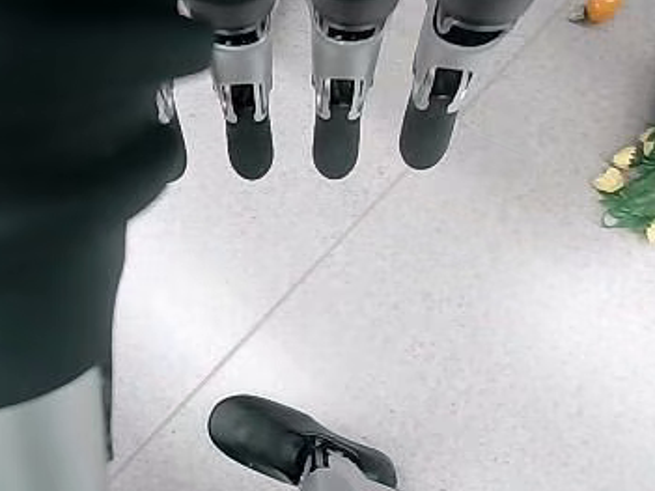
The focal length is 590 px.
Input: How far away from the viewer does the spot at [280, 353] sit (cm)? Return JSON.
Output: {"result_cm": 60}
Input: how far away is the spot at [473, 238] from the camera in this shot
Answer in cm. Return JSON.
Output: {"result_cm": 62}
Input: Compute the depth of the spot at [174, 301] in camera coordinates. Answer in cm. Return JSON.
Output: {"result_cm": 62}
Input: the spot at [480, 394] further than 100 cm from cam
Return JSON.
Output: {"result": false}
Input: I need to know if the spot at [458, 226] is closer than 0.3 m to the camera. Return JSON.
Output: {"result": false}
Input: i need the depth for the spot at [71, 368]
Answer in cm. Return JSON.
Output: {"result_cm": 10}
